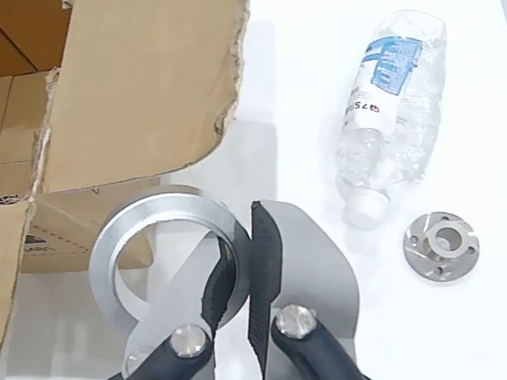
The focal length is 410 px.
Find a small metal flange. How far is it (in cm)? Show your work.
Location: (439, 247)
Opposite edges: (414, 220), (467, 273)
Size in pixels = √((467 - 414)² + (273 - 220)²) = 75 px
Physical size ≈ 5.6 cm
Distance from the camera = focal length × physical size / size in pixels = 410 × 5.6 / 75 = 30.6 cm
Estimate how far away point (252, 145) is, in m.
0.380
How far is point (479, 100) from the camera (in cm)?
35.9
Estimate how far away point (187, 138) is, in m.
0.175
